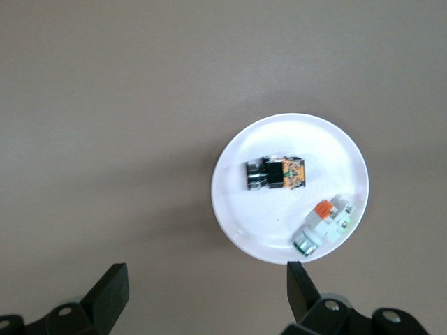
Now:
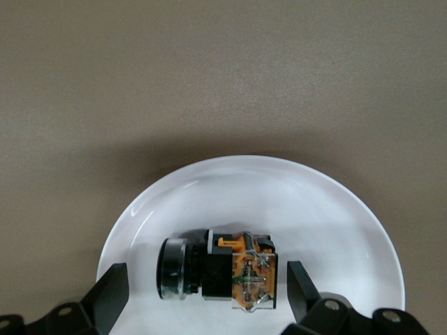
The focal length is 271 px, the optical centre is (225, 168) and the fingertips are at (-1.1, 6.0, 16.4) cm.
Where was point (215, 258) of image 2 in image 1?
[274, 164]
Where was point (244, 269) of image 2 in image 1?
[288, 169]
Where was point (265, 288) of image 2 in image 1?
[299, 177]
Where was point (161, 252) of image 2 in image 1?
[246, 168]
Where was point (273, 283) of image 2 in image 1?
[303, 174]
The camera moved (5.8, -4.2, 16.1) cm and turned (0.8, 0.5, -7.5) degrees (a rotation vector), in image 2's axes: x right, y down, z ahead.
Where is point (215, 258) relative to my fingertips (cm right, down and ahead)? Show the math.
In image 1: (274, 164)
Lens distortion: small
Corrected for the turn = (274, 164) rotated by (-0.8, -0.5, 7.5) degrees = (271, 174)
Parallax in y = 174 - 258 = -84 px
Pixels from centre = 174 - 168 = 6 px
Depth = (focal length × move down - pixels from centre × move ahead) / parallax = (271 × (-4.2) - 6 × 16.1) / (-84) = (-1138.2 - 96.6) / (-84) = -1234.8 / (-84) = 14.7 cm
Right of the camera = (x - centre x) × depth / focal length = (215 - 225) × 14.7 / 271 = -0.5 cm
Down from the camera = (y - centre y) × depth / focal length = (258 - 168) × 14.7 / 271 = 4.9 cm
From the fingertips = (right, down, depth) - fingertips = (-0.5, 4.9, 14.7) - (-1.1, 6.0, 16.4) = (0.6, -1.1, -1.7) cm
Between the fingers? maybe
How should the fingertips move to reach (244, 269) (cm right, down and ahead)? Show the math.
In image 1: (288, 169)
Lens distortion: small
Corrected for the turn = (288, 169) rotated by (-0.8, -0.5, 7.5) degrees = (285, 181)
Parallax in y = 181 - 269 = -88 px
Pixels from centre = 181 - 168 = 13 px
Depth = (focal length × move down - pixels from centre × move ahead) / parallax = (271 × (-4.2) - 13 × 16.1) / (-88) = (-1138.2 - 209.3) / (-88) = -1347.5 / (-88) = 15.3 cm
Right of the camera = (x - centre x) × depth / focal length = (244 - 225) × 15.3 / 271 = 1.1 cm
Down from the camera = (y - centre y) × depth / focal length = (269 - 168) × 15.3 / 271 = 5.7 cm
From the fingertips = (right, down, depth) - fingertips = (1.1, 5.7, 15.3) - (-1.1, 6.0, 16.4) = (2.2, -0.3, -1.1) cm
Between the fingers? maybe
